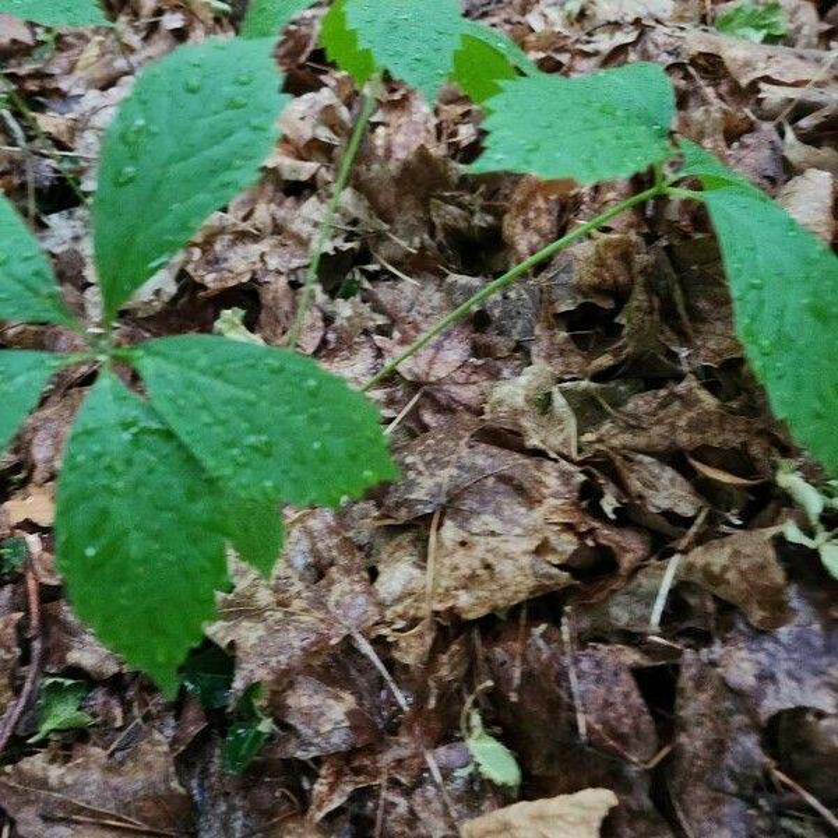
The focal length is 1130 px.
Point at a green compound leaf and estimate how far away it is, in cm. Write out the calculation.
Location: (137, 532)
Endpoints: (106, 373), (168, 694)
Size in the image = sqrt((168 - 106)**2 + (694 - 373)**2) = 327 px
Physical size ~ 6.7 cm
Depth = focal length * physical size / size in the image = 1130 * 6.7 / 327 = 23.2 cm
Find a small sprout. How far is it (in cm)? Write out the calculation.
Location: (490, 754)
Endpoints: (468, 714), (514, 789)
Size in the image = sqrt((514 - 468)**2 + (789 - 714)**2) = 88 px
Physical size ~ 2.2 cm
Depth = focal length * physical size / size in the image = 1130 * 2.2 / 88 = 28.2 cm
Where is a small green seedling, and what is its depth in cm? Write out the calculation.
Location: (246, 733)
Endpoints: (233, 774), (259, 685)
Size in the image = sqrt((259 - 233)**2 + (774 - 685)**2) = 93 px
Physical size ~ 2.4 cm
Depth = focal length * physical size / size in the image = 1130 * 2.4 / 93 = 29.2 cm
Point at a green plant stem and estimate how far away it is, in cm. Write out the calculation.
Location: (511, 278)
Endpoints: (363, 387), (659, 183)
Size in the image = sqrt((659 - 363)**2 + (387 - 183)**2) = 359 px
Physical size ~ 9.6 cm
Depth = focal length * physical size / size in the image = 1130 * 9.6 / 359 = 30.2 cm
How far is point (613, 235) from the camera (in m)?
0.356
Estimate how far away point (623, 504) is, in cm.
31.0
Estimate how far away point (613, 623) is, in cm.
29.1
